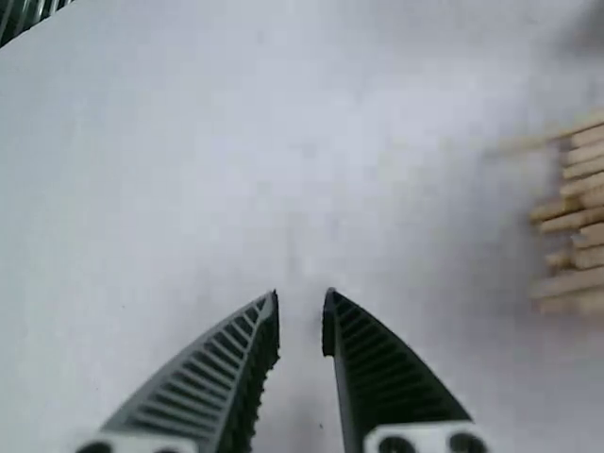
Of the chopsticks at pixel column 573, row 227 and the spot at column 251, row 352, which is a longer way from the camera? chopsticks at pixel column 573, row 227
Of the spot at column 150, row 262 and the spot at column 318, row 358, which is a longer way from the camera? spot at column 150, row 262
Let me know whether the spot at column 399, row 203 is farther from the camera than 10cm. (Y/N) Y.
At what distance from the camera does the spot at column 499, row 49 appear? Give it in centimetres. 17.5
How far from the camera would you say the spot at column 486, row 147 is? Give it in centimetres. 16.2
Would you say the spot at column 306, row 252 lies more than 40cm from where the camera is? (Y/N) N.
